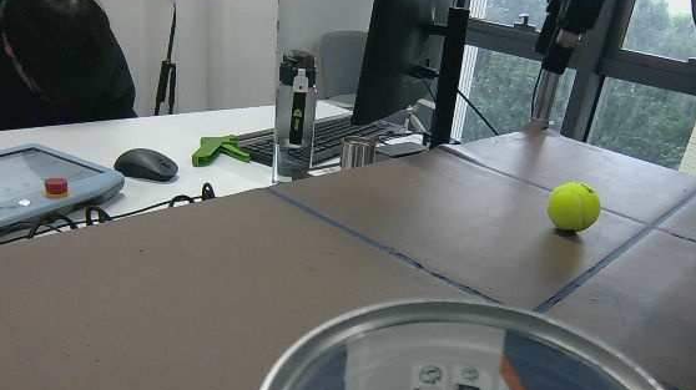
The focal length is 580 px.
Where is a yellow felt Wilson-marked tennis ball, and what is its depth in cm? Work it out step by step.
Pixel: (575, 204)
Endpoints: (548, 206), (600, 206)
Span in the image = 600 - 548 = 52 px
Actual span ~ 6.6 cm
Depth = focal length * actual span / span in the image = 580 * 6.6 / 52 = 73.6 cm
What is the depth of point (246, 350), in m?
0.45
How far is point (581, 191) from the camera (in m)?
0.75
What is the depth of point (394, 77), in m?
1.06
